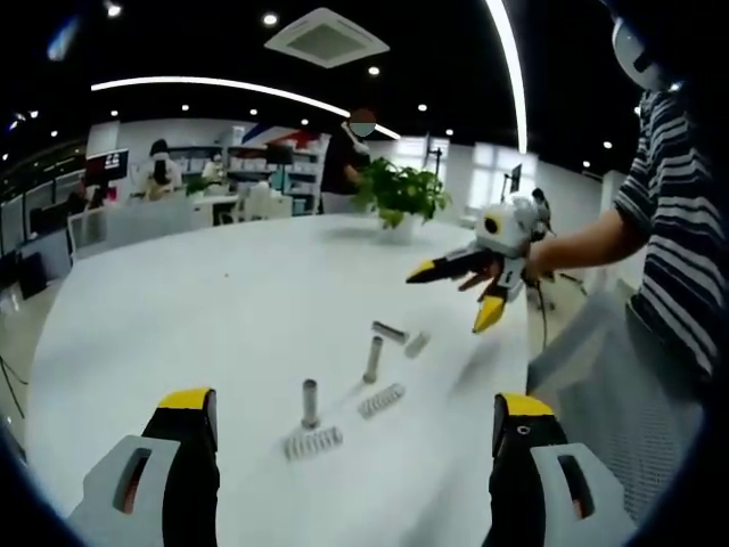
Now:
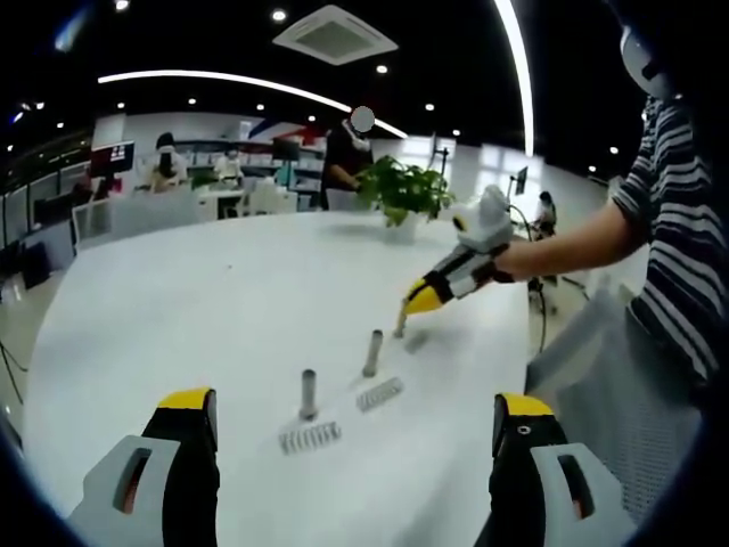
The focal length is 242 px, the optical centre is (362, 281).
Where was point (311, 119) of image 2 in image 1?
[304, 122]
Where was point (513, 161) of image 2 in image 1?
[506, 159]
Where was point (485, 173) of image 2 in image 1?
[479, 172]
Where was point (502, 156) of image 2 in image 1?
[496, 155]
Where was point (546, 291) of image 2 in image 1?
[543, 287]
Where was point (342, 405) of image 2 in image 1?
[343, 412]
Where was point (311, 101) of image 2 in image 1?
[304, 105]
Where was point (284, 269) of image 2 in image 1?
[281, 275]
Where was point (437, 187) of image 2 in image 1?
[432, 188]
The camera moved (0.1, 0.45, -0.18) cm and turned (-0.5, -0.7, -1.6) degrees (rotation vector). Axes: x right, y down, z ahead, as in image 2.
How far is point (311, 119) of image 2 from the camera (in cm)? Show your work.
Match in image 1: (304, 122)
Lens distortion: too large to triangulate
Depth by eye ≈ 452.7 cm
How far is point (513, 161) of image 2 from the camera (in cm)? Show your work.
Match in image 1: (506, 159)
Lens distortion: too large to triangulate
Depth by eye ≈ 355.4 cm
